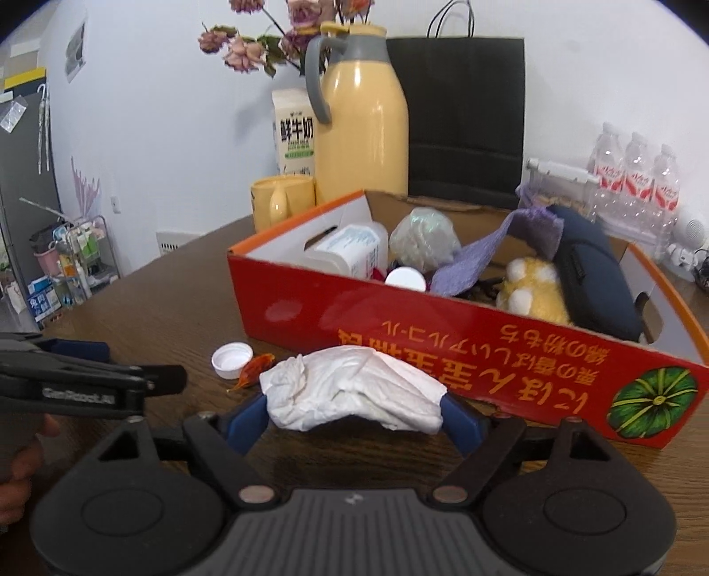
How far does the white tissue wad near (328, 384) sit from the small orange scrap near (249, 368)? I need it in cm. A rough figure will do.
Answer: roughly 9 cm
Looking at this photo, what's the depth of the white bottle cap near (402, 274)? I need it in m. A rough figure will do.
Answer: Roughly 0.23 m.
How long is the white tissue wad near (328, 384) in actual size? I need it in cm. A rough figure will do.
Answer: I'd say 8 cm.
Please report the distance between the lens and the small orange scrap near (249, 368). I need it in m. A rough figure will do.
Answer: Somewhere near 0.20 m.
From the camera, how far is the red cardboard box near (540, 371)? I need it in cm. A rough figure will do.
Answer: It's 15 cm away.
